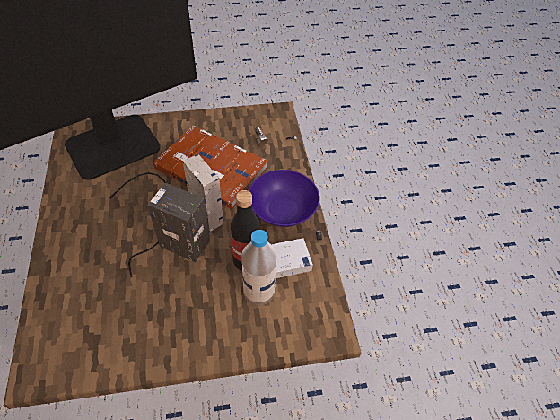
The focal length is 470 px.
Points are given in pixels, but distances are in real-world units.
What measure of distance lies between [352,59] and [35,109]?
199.7 cm

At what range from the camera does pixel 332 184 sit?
210.8 centimetres

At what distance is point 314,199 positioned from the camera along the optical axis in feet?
3.707

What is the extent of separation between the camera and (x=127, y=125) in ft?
4.254

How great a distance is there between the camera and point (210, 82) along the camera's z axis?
251.1cm

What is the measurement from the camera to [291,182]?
117.2 centimetres

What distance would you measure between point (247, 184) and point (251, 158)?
0.089 metres

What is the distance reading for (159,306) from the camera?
98.7 cm

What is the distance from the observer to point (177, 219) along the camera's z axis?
93.7cm

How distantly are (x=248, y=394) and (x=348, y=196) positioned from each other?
0.935 metres

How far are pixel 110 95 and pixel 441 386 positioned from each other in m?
1.372

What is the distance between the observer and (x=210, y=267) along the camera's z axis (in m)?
1.047

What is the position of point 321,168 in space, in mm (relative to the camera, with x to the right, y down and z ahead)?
(193, -193, 2164)

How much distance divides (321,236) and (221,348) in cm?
34.6

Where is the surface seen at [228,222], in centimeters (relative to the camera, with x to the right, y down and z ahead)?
(-12.4, 2.9, 112.4)

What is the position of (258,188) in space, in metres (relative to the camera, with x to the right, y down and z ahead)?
(-0.054, -0.054, 1.147)

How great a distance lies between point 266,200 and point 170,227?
27.3 cm

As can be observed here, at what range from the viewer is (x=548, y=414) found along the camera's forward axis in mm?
1555
